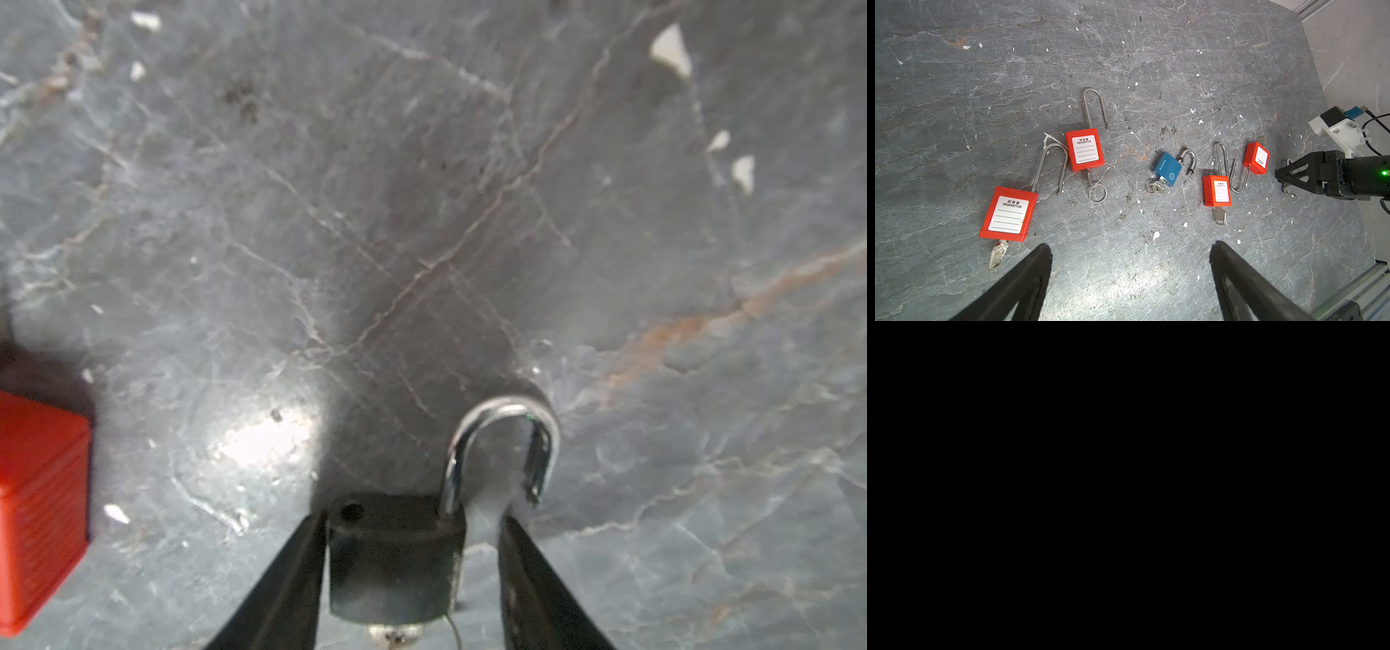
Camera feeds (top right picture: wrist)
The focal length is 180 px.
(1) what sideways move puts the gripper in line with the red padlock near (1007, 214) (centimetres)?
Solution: 12.0 cm left.
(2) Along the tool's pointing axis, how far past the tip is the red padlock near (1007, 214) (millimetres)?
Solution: ~73 mm.
